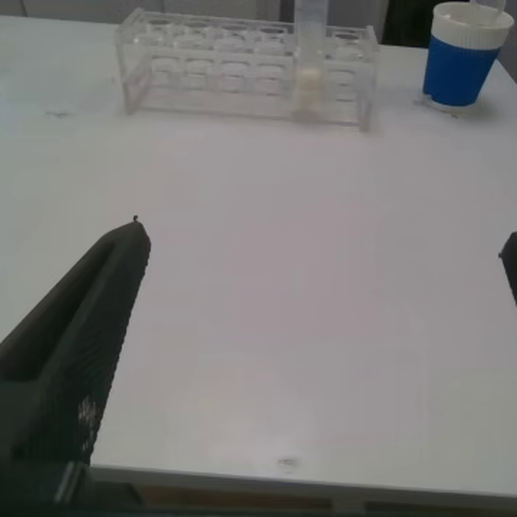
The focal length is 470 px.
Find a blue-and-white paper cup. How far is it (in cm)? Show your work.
Location: (470, 29)
Edge pixels: (428, 52), (493, 61)
Size in the image = √((493 - 428)² + (61 - 52)²) = 66 px
Real size ≈ 6.4 cm
Distance = focal length · real size / size in the image = 470 · 6.4 / 66 = 45.6 cm
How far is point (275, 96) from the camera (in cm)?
45.5
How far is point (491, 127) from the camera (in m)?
0.475
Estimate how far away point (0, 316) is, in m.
0.272
